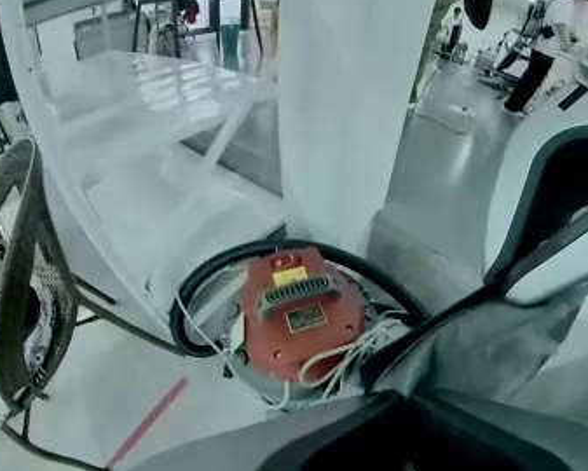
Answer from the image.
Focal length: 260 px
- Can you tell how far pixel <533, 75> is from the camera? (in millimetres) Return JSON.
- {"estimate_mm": 1635}
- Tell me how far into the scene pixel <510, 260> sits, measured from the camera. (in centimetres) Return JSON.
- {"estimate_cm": 9.5}
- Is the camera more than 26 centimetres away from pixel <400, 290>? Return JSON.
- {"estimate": true}
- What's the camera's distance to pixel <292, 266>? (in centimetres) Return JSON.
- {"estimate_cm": 53.9}
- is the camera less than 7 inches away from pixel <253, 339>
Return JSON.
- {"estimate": false}
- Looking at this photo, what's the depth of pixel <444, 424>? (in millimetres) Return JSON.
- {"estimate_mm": 65}
